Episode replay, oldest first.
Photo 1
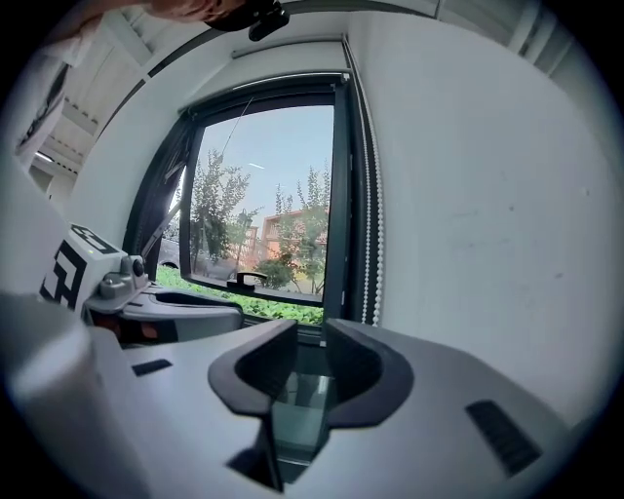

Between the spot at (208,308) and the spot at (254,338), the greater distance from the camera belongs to the spot at (208,308).
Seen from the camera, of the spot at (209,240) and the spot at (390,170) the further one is the spot at (209,240).
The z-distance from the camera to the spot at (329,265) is 24.7 centimeters.
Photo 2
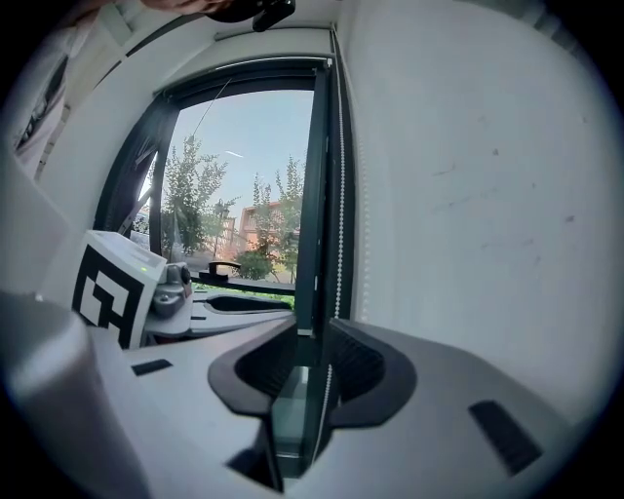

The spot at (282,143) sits 42.3 centimeters from the camera.
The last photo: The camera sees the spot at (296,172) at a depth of 43.3 centimeters.
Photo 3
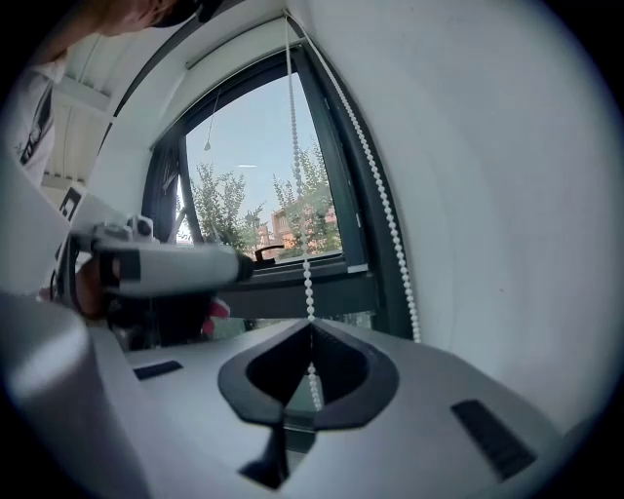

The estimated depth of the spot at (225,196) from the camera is 52.5 centimeters.
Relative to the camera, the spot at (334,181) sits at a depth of 23.4 centimeters.
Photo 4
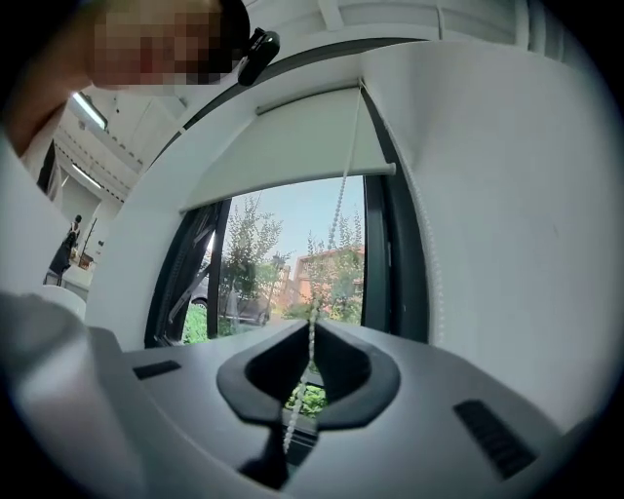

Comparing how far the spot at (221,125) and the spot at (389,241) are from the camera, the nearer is the spot at (389,241).
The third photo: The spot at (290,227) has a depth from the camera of 49.6 centimeters.
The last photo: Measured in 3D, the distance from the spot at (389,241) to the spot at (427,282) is 10.1 centimeters.
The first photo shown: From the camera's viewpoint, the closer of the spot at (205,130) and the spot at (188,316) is the spot at (188,316).
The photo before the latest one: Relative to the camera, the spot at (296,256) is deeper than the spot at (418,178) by 39.4 centimeters.
